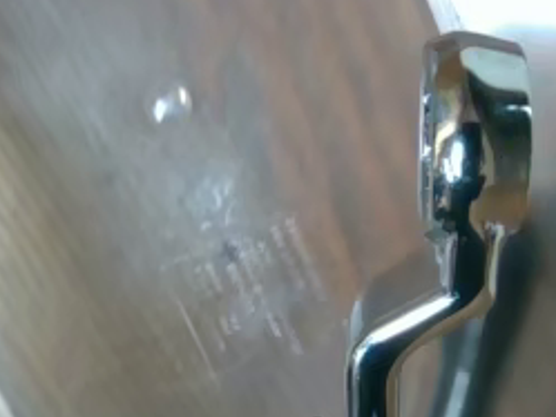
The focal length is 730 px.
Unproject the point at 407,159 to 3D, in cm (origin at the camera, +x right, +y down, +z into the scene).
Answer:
(3.8, -1.4, 20.9)

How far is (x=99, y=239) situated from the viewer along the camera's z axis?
211 mm

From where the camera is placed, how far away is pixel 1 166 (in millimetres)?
209

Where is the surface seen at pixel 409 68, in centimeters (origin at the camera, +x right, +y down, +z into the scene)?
(3.8, -4.0, 20.8)

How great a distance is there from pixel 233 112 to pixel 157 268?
0.049 m

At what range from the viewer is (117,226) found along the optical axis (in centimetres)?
21.0

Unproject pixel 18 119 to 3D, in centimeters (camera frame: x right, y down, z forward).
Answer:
(-6.9, -2.4, 20.8)

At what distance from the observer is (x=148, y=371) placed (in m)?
0.213

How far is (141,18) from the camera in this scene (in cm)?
20.6

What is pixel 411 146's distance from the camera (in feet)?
0.686

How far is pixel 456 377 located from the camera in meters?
0.214

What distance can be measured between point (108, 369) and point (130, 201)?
0.161ft

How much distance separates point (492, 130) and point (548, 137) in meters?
0.147

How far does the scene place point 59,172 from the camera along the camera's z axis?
20.9 cm

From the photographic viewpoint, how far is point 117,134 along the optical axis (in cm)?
20.9

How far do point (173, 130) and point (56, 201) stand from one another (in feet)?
0.124

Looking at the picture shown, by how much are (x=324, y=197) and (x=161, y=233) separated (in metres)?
0.047

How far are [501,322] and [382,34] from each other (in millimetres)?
92
